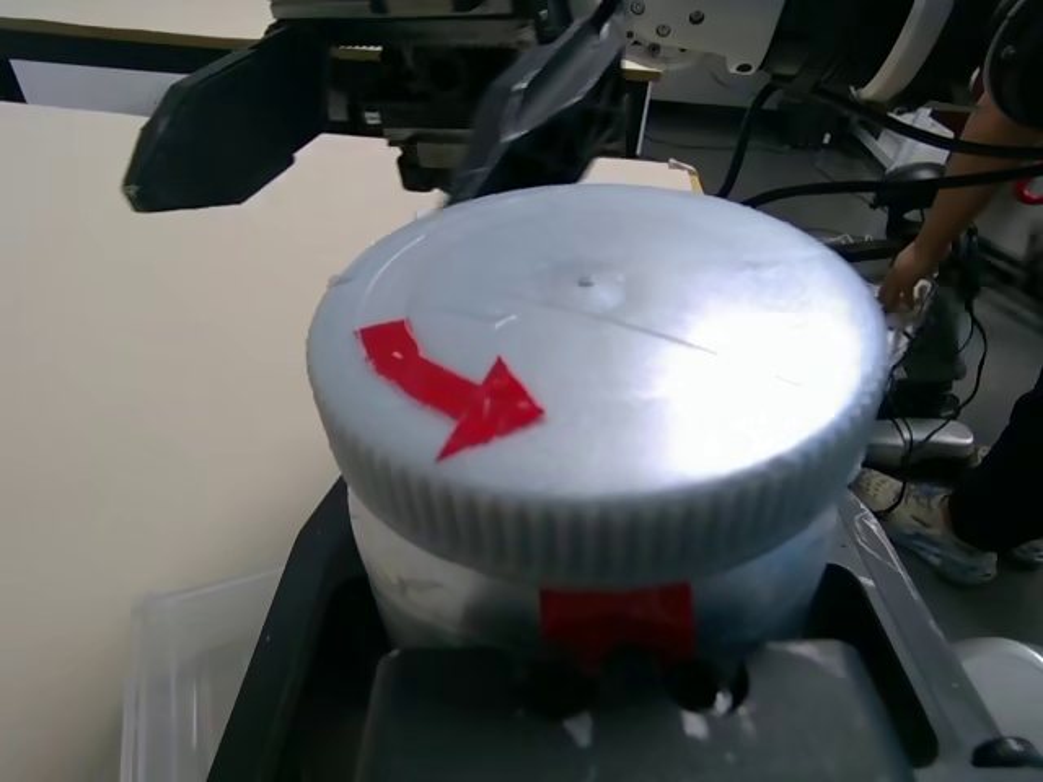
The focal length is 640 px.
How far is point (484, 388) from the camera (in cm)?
6.3
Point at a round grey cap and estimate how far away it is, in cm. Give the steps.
Pixel: (649, 408)
Opposite edges: (313, 386), (882, 386)
Apparent span = 882 - 313 = 569 px
Physical span ~ 5.7 cm
Distance from the camera = focal length * physical span / apparent span = 640 * 5.7 / 569 = 6.4 cm
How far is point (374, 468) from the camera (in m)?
0.061
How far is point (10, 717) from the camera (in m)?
0.197
